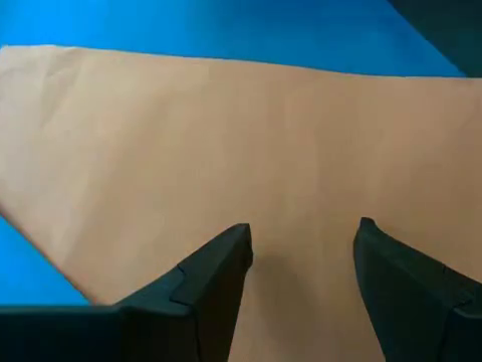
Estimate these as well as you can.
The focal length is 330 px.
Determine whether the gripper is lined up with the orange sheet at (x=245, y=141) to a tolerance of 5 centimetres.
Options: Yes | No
Yes
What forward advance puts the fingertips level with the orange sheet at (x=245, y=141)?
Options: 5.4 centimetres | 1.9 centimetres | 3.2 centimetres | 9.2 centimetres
3.2 centimetres
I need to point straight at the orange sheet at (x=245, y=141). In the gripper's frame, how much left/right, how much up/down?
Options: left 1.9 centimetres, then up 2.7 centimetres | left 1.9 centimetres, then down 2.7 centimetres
left 1.9 centimetres, then up 2.7 centimetres
